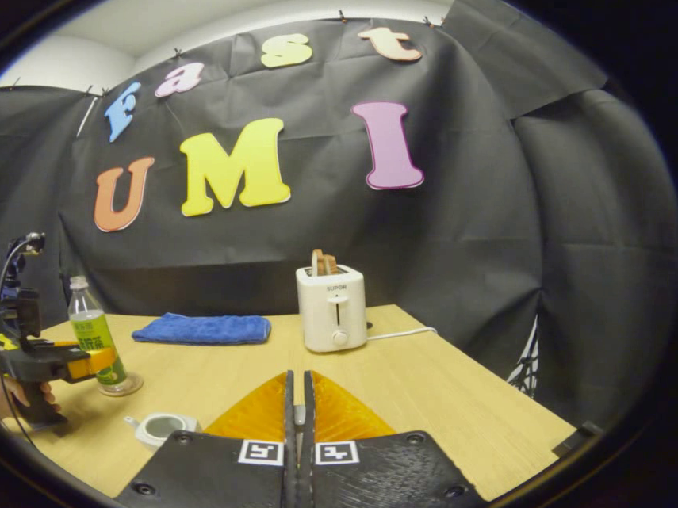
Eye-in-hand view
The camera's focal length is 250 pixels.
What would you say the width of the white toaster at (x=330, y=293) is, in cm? About 12.4 centimeters.
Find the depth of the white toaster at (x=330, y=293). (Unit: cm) About 45.0 centimeters.
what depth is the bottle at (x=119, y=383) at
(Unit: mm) About 274 millimeters.
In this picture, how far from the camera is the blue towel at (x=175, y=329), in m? About 0.569 meters.
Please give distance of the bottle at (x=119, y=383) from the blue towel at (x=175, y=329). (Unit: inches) About 11.7 inches.
